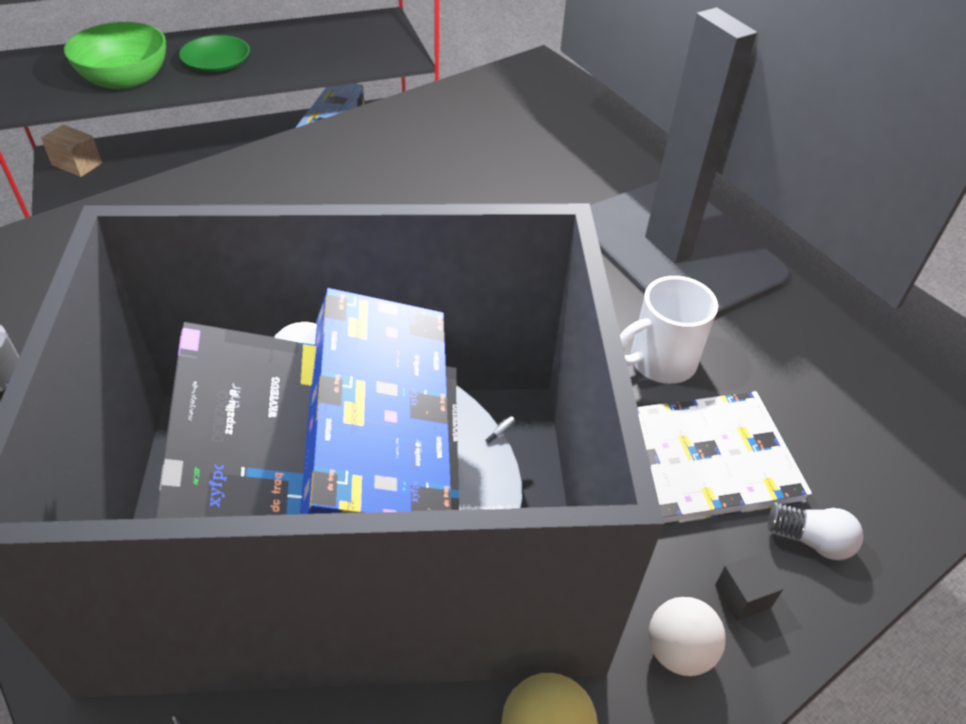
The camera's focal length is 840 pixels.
distance camera the monitor located at column 783, row 132
Answer in a sentence.
Answer:
I'd estimate 785mm.
Which has more distance from the camera: the book located at column 718, row 458 or pixel column 241, row 549? Answer in a sentence.
Answer:
That would be the book located at column 718, row 458.
Distance of the mug located at column 667, row 339 from the lens? Tell me briefly.
Answer:
Estimated at 804mm.
Is pixel column 142, row 303 in front of the box located at column 376, row 410, as seen from the camera?
Answer:
no
depth of pixel column 656, row 617
Answer in a sentence.
Answer:
The depth is 634mm.
